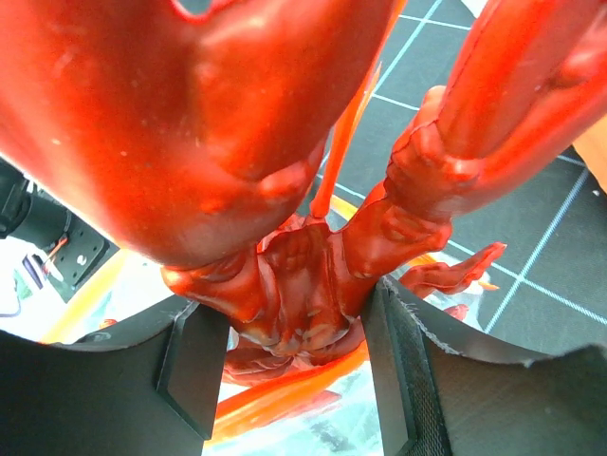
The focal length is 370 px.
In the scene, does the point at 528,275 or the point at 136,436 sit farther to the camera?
the point at 528,275

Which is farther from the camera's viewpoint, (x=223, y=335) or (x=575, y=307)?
(x=575, y=307)

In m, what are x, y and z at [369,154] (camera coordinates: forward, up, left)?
(0.375, 0.074, -0.065)

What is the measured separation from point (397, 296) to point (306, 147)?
5.9 cm

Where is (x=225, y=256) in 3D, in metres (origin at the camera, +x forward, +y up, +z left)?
(0.082, -0.006, 0.018)

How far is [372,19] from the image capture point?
0.172 feet

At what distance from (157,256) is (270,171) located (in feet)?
0.090

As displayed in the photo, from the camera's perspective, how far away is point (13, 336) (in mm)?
40

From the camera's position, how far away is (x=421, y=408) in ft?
0.252

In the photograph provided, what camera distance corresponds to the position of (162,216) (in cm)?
6.2

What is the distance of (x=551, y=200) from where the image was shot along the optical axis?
0.972ft

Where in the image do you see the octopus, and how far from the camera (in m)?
[190,123], 0.056 m

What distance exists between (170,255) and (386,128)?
0.343 metres

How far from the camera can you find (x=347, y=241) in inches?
4.23

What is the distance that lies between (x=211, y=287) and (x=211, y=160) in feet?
0.127

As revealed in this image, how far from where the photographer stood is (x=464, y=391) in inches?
2.22

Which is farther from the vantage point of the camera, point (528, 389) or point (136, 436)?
point (136, 436)

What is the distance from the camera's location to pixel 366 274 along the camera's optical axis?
106mm
